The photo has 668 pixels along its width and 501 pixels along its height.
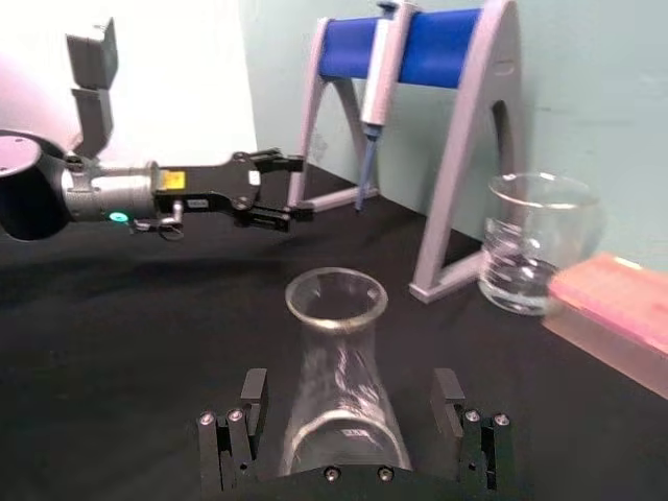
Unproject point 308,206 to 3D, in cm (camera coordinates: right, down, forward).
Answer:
(-2.2, -4.2, 39.1)

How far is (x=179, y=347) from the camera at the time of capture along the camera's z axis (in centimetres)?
38.1

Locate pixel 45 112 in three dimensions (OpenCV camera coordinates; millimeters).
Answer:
(-624, -303, 888)

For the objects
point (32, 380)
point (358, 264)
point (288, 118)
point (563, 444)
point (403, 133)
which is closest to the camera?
point (563, 444)

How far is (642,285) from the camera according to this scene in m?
0.345

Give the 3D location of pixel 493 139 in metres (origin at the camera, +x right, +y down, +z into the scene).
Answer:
(0.193, -0.133, 0.487)

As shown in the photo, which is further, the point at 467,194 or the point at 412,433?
the point at 467,194

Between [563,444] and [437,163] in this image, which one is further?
[437,163]

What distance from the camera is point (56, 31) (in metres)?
0.839

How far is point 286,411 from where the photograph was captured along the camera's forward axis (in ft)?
1.020

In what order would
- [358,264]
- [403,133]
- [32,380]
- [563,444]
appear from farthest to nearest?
[403,133] > [358,264] > [32,380] > [563,444]

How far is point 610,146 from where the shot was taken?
380mm

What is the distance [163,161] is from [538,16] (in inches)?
35.35

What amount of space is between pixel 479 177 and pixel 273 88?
0.591 m

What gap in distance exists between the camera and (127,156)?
999mm

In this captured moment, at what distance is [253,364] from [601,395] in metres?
0.278

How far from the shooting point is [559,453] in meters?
0.271

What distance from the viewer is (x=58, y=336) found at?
40.2cm

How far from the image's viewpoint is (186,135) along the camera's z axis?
1.039 meters

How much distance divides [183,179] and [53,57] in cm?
72.2

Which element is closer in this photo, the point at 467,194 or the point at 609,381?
the point at 609,381

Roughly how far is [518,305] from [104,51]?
1.331 ft

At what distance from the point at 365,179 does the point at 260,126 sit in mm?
671
